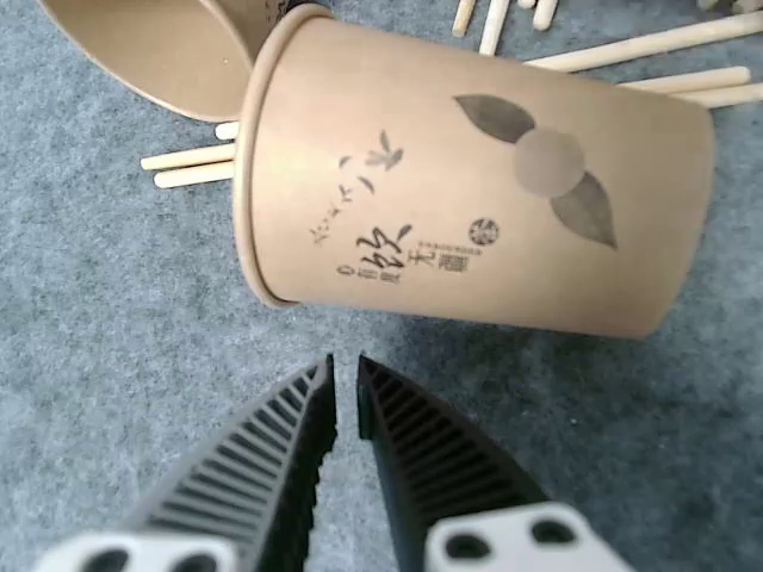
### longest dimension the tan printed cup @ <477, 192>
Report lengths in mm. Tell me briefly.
Roughly 81 mm.

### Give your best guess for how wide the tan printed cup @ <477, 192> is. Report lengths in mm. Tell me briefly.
Best guess: 50 mm.

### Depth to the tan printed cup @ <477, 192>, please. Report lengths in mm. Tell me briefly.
It's 91 mm away.

